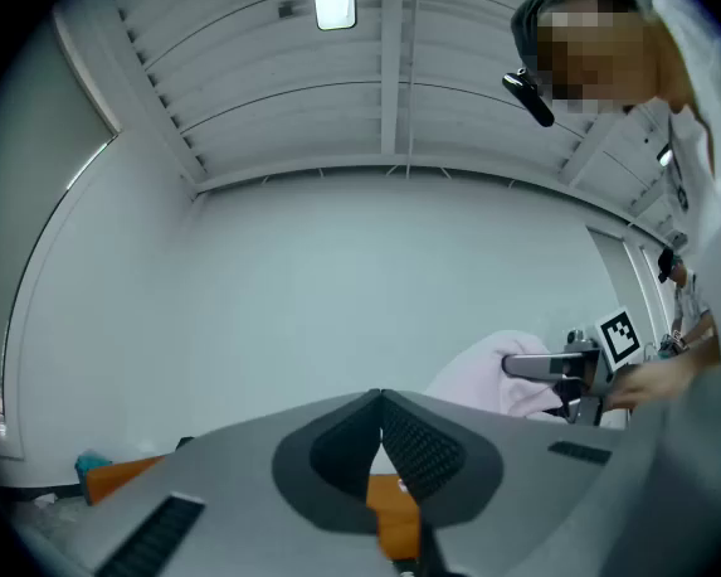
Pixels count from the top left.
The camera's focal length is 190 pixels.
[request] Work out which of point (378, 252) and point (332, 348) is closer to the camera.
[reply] point (332, 348)
